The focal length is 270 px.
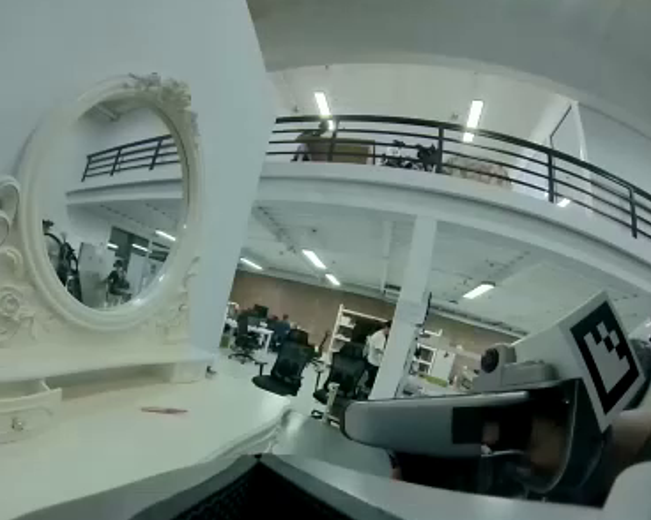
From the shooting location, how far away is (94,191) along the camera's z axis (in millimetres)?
497

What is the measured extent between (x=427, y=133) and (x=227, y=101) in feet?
10.144

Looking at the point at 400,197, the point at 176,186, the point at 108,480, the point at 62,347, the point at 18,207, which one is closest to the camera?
the point at 108,480

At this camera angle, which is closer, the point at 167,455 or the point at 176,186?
the point at 167,455

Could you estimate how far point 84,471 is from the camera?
189mm

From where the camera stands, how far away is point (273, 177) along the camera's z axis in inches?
132.26

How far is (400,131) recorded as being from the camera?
348.2 cm

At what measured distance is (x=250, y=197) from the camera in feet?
4.040

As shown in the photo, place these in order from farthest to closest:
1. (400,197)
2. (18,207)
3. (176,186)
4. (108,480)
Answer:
(400,197), (176,186), (18,207), (108,480)

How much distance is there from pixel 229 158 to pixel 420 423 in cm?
107.6

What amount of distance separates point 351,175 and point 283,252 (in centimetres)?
221.1

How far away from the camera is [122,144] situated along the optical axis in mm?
559

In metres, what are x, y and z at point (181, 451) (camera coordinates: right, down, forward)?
(-0.240, 0.332, 0.337)

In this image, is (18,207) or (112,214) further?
(112,214)

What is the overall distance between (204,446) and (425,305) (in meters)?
2.638

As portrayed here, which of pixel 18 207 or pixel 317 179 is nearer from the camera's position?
pixel 18 207

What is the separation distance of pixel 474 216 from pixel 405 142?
1.308 metres

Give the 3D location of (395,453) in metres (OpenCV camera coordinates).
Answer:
(0.051, 0.116, 0.142)

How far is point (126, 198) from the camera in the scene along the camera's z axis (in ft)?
1.956

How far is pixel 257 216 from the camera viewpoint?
4192 mm

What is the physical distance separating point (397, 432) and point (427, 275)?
2824 millimetres

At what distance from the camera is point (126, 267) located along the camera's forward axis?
24.13 inches

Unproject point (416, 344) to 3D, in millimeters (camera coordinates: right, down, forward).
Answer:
(954, 812, 2676)
